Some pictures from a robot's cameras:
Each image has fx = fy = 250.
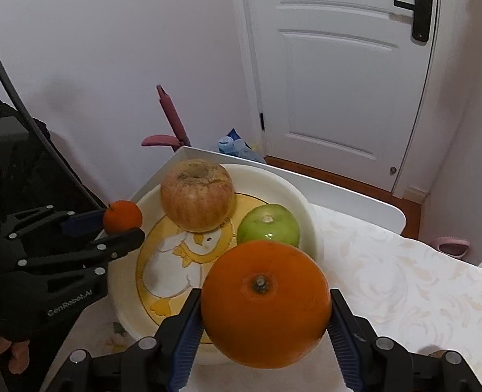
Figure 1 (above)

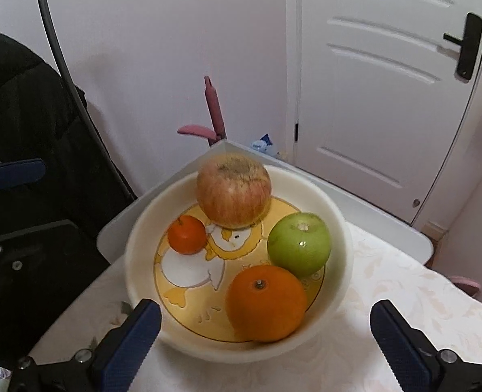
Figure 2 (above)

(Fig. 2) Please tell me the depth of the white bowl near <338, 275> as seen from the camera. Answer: 177 millimetres
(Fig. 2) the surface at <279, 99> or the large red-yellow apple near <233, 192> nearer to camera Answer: The large red-yellow apple near <233, 192>
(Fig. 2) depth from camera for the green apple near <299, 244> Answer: 177 millimetres
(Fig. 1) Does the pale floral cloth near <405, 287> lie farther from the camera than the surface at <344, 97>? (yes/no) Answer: No
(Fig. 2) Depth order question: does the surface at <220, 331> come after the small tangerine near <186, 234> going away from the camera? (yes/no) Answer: No
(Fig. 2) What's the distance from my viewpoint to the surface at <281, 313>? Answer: 143 millimetres
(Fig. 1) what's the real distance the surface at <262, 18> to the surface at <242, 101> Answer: 445 millimetres
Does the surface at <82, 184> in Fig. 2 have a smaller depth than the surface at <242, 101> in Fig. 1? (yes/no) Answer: Yes
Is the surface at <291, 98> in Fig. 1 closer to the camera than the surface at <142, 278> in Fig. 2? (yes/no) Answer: No
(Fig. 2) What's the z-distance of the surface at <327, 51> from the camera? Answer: 892 millimetres
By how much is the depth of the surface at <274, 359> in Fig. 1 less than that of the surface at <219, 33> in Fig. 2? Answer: 637 millimetres
